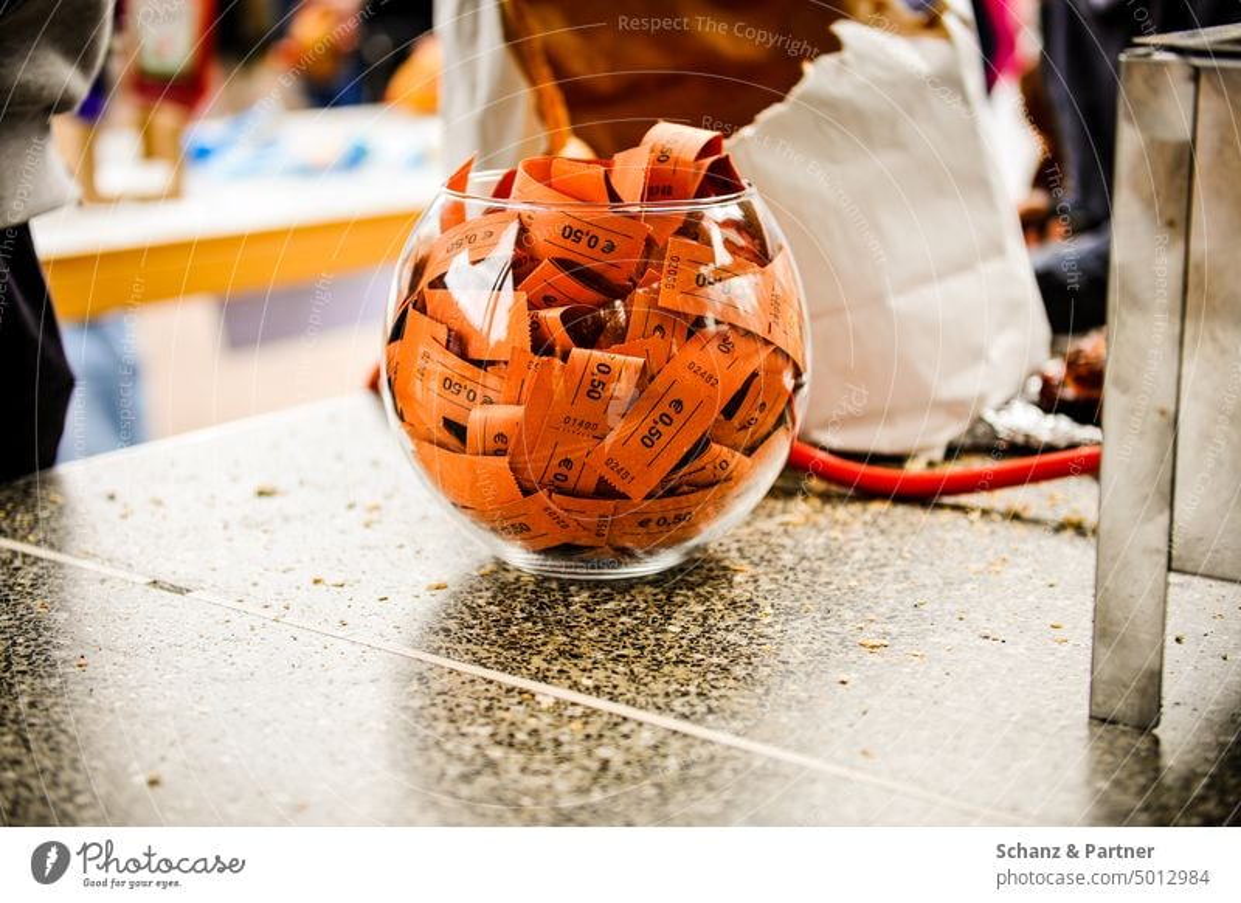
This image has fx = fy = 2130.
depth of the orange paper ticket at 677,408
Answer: about 92.2 cm
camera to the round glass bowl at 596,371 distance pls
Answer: about 91.1 cm
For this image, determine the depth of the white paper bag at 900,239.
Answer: about 118.2 cm
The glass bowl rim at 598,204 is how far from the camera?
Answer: about 94.8 cm
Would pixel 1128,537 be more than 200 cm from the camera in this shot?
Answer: no
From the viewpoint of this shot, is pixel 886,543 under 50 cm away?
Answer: no
